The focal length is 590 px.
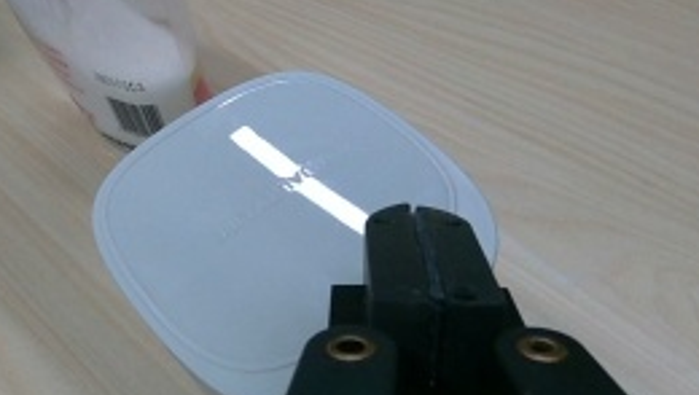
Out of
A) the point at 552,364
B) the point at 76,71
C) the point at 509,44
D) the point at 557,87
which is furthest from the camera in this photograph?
the point at 509,44

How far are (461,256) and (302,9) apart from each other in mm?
316

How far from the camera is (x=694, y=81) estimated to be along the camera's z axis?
0.306 metres

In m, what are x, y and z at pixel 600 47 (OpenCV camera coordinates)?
(0.142, -0.085, 0.329)

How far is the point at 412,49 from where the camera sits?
0.340 metres

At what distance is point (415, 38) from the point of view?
347 millimetres

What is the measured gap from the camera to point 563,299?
9.26 inches

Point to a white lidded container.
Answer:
(283, 229)

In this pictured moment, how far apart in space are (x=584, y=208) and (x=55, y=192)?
0.257 metres

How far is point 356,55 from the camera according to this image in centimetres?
34.2

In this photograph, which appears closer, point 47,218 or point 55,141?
point 47,218

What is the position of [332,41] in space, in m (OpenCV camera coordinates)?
(-0.010, -0.093, 0.351)

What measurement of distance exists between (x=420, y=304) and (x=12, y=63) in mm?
374

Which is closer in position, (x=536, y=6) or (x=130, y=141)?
(x=130, y=141)

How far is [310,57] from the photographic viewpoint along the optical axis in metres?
0.343

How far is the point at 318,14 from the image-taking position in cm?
37.0

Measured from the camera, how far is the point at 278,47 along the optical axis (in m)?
0.353

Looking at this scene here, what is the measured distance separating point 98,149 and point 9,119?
0.212 feet
